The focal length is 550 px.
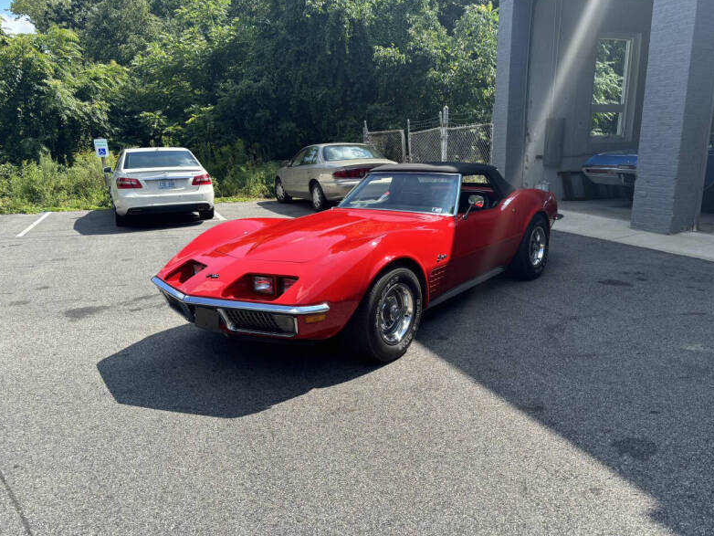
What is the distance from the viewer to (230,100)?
19.2 metres

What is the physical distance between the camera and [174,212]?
10264 mm

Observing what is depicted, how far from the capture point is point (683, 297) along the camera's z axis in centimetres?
556

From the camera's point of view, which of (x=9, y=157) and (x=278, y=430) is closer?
(x=278, y=430)

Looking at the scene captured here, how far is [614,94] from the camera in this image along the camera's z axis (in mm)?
14107

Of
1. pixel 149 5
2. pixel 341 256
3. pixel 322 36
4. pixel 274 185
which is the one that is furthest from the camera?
pixel 149 5

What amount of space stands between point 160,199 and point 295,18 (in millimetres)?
10834

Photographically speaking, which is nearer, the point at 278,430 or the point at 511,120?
the point at 278,430

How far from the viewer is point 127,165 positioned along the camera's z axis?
10.4 metres

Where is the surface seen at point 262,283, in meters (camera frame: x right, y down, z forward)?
(-0.64, 0.11, 3.71)

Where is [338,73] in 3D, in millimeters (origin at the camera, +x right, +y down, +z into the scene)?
(-635, -6595, 18613)

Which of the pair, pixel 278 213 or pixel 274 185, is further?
pixel 274 185

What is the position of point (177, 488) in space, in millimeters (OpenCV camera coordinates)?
(-864, 1060, 2641)

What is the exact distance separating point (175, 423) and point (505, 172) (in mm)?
11111

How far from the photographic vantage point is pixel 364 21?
1799 cm

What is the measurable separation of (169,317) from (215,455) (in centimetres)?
257

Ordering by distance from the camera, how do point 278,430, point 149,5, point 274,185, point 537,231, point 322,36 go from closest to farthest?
point 278,430
point 537,231
point 274,185
point 322,36
point 149,5

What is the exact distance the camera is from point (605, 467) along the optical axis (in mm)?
2714

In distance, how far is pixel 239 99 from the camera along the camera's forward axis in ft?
63.4

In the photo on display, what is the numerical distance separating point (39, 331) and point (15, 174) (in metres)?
12.2

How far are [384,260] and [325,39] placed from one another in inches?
622

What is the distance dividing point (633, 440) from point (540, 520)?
0.92 meters

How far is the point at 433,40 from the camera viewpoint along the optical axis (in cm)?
1857
